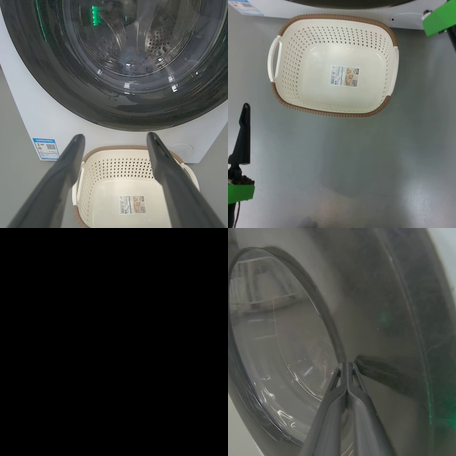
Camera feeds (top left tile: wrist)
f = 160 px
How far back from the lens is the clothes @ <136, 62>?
roughly 0.327 meters
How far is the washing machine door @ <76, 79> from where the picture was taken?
roughly 0.307 meters
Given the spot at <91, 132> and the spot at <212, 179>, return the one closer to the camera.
the spot at <91, 132>
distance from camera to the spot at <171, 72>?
roughly 0.328 meters
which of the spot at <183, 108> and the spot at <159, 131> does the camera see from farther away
the spot at <159, 131>
